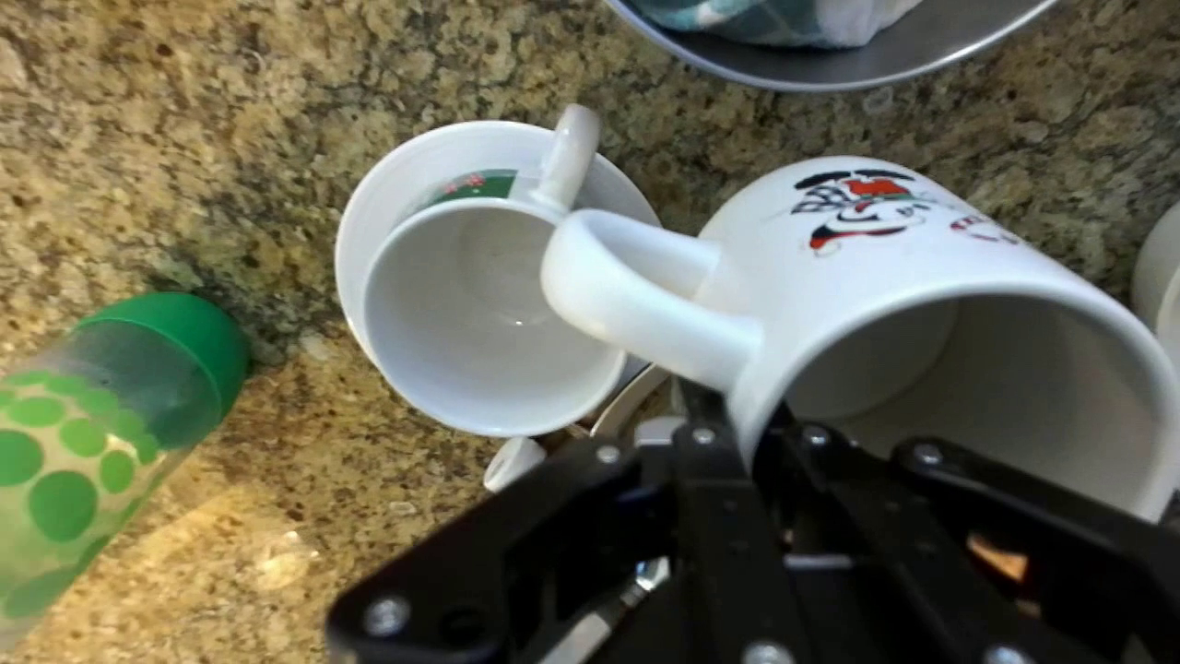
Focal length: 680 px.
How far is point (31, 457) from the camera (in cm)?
26.6
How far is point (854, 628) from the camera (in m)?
0.084
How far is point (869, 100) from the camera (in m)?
0.324
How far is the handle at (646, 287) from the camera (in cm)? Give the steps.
Physical size ≈ 5.3 cm
Opposite edges: (548, 243), (760, 338)
Apparent size = √((760 - 548)² + (338 - 243)²) = 232 px
Distance from the camera = focal length · physical size / apparent size = 680 · 5.3 / 232 = 15.5 cm
